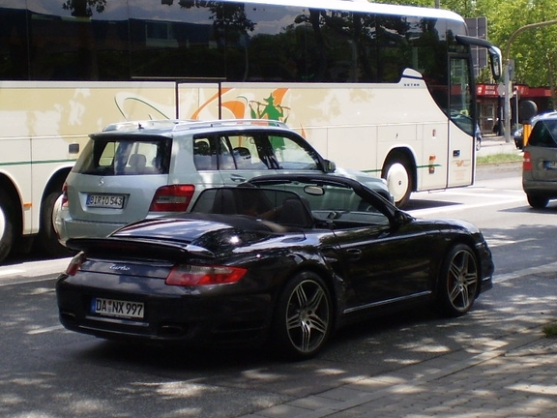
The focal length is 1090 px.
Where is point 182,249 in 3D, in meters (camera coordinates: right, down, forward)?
(-0.67, 0.28, 7.59)

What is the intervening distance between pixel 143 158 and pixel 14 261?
3298 millimetres

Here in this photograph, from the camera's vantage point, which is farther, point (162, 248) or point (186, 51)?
point (186, 51)

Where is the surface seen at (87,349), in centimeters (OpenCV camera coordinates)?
(-151, 111, 858)

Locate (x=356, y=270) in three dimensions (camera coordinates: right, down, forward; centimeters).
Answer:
(62, 49, 867)

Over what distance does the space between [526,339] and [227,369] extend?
2.38 m

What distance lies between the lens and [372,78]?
20.3 metres

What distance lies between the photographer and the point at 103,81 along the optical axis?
1524cm

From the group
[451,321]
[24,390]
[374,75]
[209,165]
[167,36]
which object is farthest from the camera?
[374,75]

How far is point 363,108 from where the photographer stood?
20.0m

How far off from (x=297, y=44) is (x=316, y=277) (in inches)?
422

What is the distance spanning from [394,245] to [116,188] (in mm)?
4461

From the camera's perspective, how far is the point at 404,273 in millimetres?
9227

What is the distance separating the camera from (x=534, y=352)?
26.3 ft

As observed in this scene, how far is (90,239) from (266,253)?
1330 mm

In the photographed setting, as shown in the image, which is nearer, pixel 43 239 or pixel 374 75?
pixel 43 239

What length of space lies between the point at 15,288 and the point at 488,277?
5.14 m

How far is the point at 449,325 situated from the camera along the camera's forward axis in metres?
9.57

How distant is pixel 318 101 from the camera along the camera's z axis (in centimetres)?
1893

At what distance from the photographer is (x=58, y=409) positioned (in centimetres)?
679

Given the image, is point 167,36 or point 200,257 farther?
point 167,36

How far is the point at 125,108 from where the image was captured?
51.0ft

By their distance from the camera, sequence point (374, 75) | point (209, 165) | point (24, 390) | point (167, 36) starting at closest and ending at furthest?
point (24, 390) → point (209, 165) → point (167, 36) → point (374, 75)
